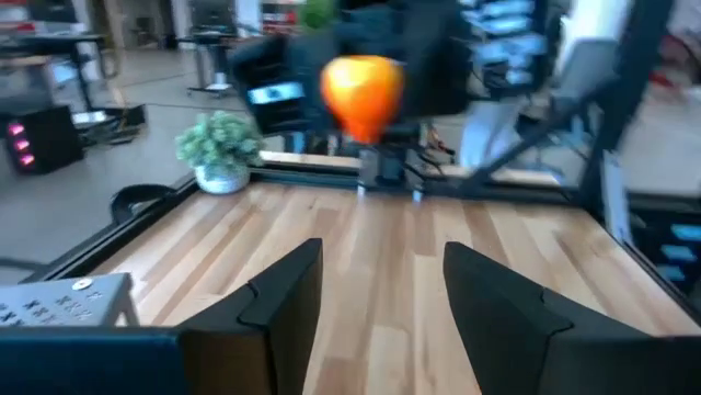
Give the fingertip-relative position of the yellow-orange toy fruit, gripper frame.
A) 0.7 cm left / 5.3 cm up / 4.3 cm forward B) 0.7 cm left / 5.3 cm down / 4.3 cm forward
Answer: A) 0.7 cm left / 5.3 cm up / 4.3 cm forward
